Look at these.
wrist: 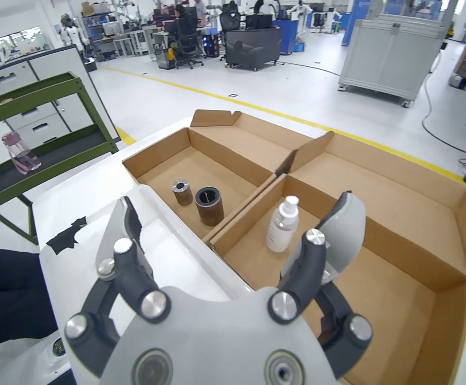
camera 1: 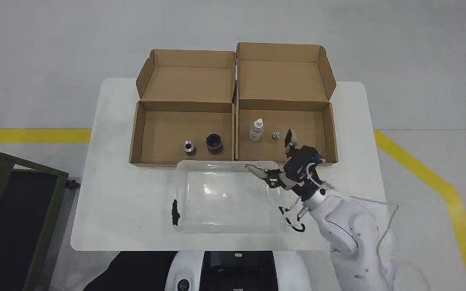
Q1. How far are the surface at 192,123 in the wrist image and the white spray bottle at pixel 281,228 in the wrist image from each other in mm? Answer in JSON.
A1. {"answer_mm": 410}

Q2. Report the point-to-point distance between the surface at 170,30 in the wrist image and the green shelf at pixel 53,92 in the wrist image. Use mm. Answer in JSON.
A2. {"answer_mm": 4016}

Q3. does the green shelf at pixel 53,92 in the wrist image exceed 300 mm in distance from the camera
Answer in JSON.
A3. {"answer": true}

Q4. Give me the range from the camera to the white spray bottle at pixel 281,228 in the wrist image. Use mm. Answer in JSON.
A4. {"answer_mm": 255}

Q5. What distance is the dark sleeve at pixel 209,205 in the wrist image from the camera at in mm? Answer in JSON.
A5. {"answer_mm": 317}

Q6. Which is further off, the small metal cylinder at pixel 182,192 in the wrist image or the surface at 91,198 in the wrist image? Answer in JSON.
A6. {"answer": "surface at 91,198 in the wrist image"}

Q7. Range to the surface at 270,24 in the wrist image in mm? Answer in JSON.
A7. {"answer_mm": 2936}

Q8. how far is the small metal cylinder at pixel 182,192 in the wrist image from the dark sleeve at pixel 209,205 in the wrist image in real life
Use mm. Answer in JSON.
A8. {"answer_mm": 89}

